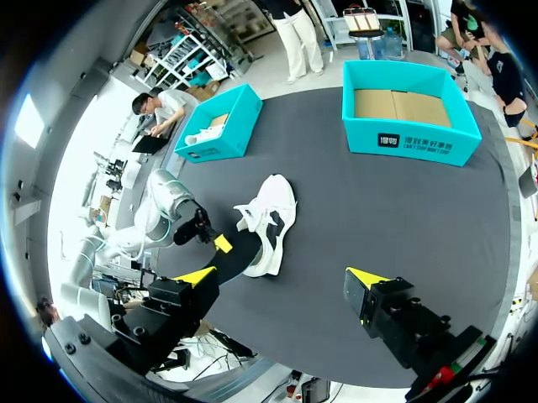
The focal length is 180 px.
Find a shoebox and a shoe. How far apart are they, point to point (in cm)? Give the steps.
Shoebox: at (236, 108), depth: about 57.8 cm
Shoe: at (270, 214), depth: about 44.0 cm
Gap in the image plane: about 41.5 cm
Depth gap = 57.8 - 44.0 = 13.8 cm
Straight-line distance = sqrt(gap in the image plane^2 + depth gap^2) = sqrt(41.5^2 + 13.8^2) = 43.7 cm
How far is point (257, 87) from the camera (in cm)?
220.1
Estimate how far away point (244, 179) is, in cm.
61.9
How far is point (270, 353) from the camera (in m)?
0.393
